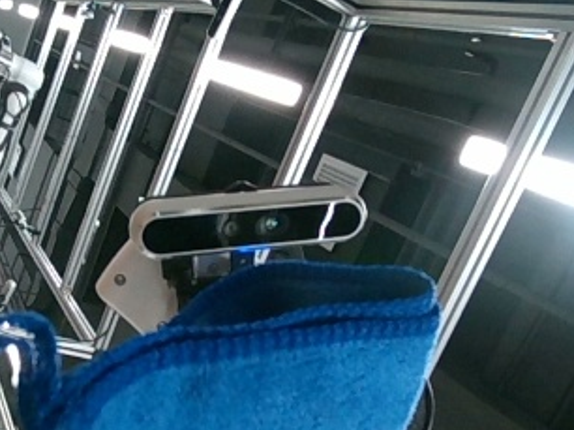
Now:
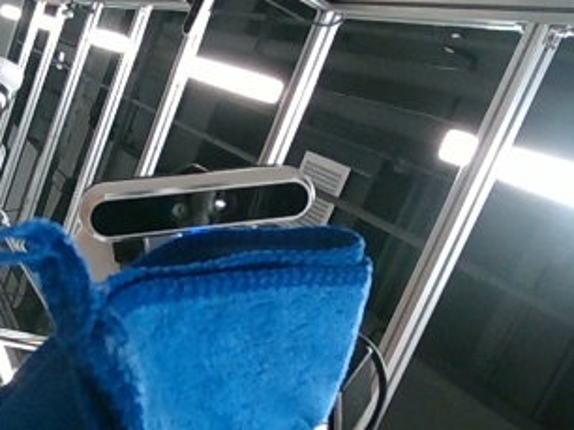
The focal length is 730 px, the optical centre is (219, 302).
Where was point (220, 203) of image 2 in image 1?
[270, 222]
